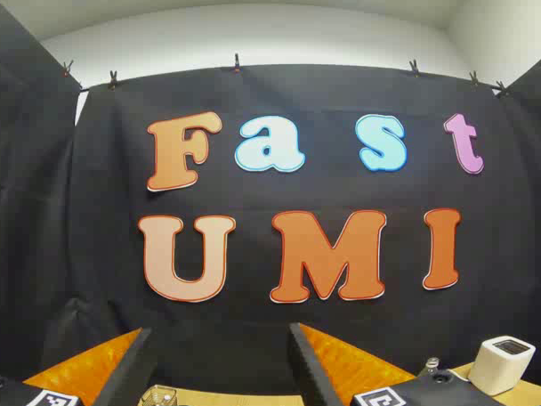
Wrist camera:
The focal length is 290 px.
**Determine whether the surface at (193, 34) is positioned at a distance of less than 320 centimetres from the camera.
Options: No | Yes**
Yes

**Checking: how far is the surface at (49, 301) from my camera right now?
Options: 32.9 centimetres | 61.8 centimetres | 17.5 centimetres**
61.8 centimetres

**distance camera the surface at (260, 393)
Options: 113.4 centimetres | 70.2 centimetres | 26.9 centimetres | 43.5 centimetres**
70.2 centimetres

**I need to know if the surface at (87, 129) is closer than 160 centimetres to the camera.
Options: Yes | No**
Yes

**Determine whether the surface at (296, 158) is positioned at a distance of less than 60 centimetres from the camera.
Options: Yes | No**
No

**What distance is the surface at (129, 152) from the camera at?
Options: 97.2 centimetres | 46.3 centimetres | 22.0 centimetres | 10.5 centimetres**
97.2 centimetres

